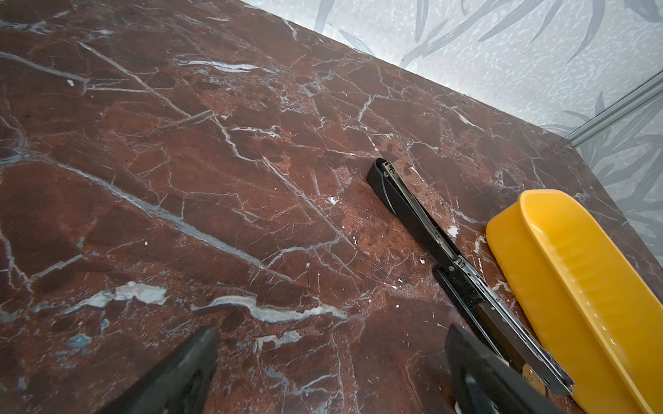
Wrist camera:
With respect to the fingers, the black stapler @ (423, 230) is located on the right.
The gripper's remaining advance to be level with the black stapler @ (423, 230) is 16.2 cm.
